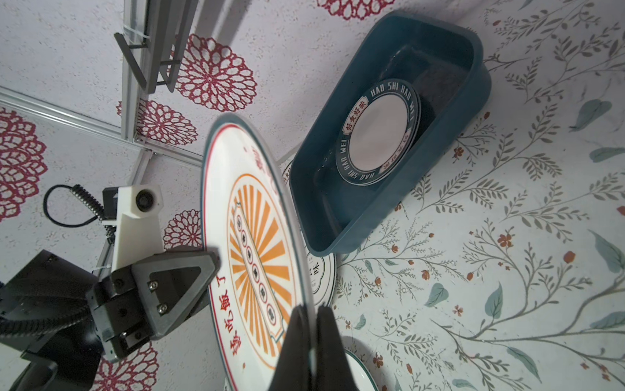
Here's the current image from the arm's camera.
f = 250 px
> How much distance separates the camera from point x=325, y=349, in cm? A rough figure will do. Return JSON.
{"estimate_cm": 7}
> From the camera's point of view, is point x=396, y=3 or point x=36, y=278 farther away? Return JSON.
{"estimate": "point x=396, y=3"}
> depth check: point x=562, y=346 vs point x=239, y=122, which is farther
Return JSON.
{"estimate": "point x=562, y=346"}
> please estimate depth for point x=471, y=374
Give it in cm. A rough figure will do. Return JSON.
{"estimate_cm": 26}
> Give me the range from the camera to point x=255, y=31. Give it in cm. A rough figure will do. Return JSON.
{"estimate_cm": 44}
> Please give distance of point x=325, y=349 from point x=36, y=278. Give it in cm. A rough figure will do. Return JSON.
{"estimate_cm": 31}
